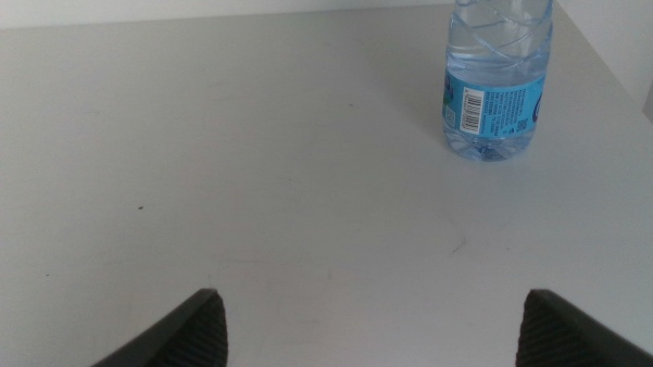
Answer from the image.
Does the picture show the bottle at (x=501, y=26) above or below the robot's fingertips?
Above.
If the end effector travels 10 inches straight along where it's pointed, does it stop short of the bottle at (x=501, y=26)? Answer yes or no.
No.
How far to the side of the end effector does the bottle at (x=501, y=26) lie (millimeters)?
right by 85
